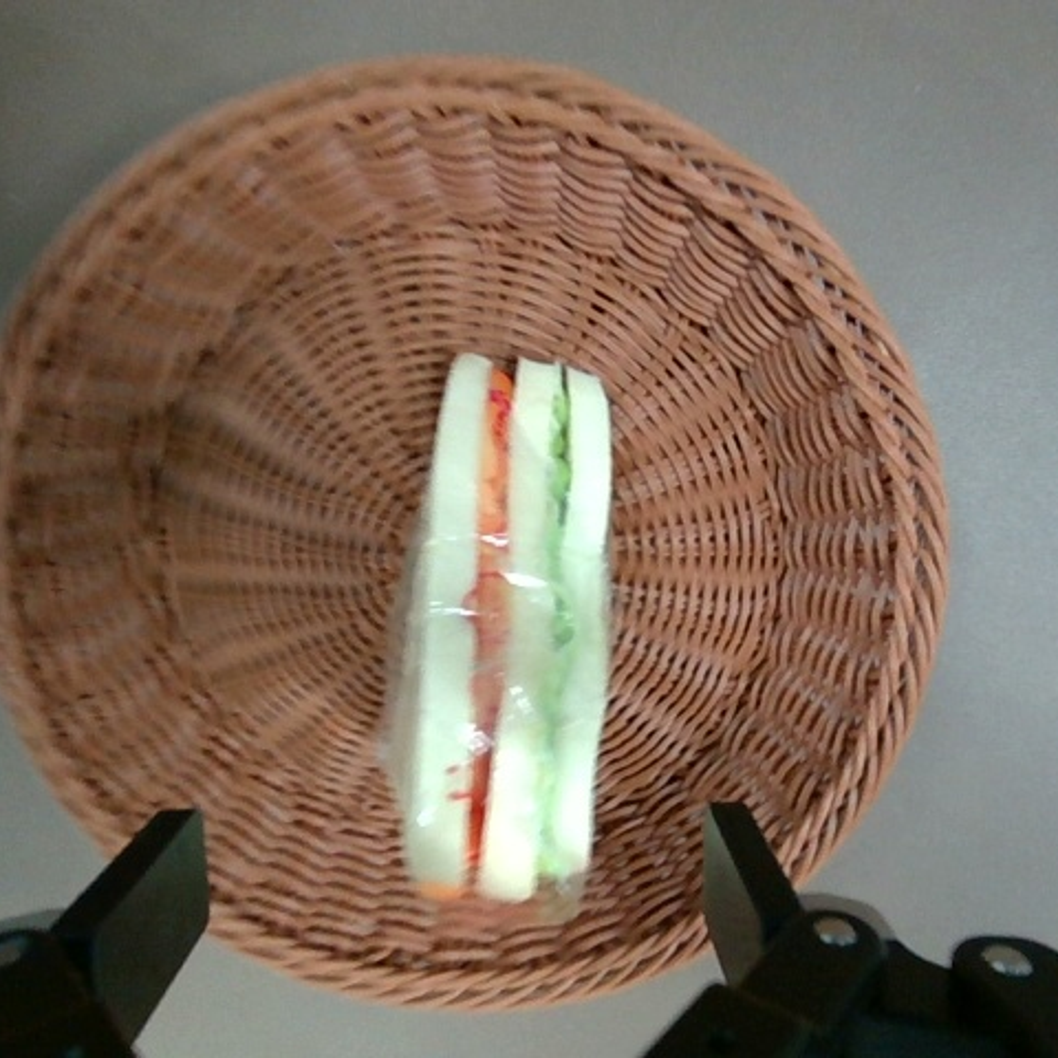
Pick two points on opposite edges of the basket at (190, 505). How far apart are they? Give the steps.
Real size ~ 29.0 cm
Edges: (53, 791), (852, 274)
Apparent size = sqrt((852 - 53)**2 + (791 - 274)**2) = 952 px
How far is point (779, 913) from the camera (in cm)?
11.5
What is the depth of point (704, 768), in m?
0.305
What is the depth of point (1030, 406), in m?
0.290
